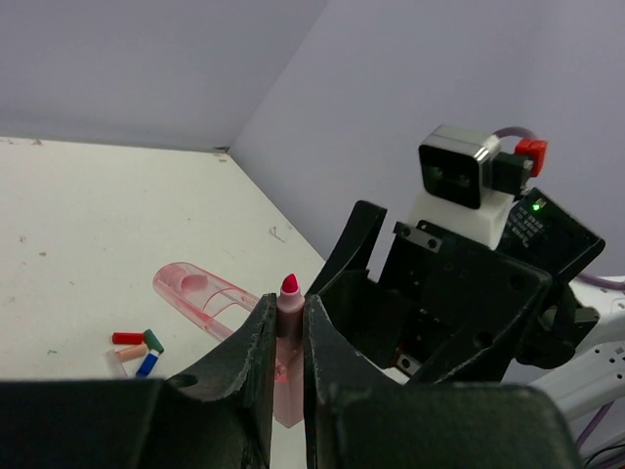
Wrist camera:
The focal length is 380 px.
| sensor-to-point (260, 34) distance (cm) | 76.3 |
| nearer to lens (point (503, 265) / point (337, 84)) | point (503, 265) |
| camera range to point (208, 164) (cm) | 84.4 |
| point (284, 242) depth estimate (cm) | 80.9 |
| estimated depth of point (427, 45) (cm) | 76.4 |
| point (238, 222) depth from viewpoint (cm) | 75.0 |
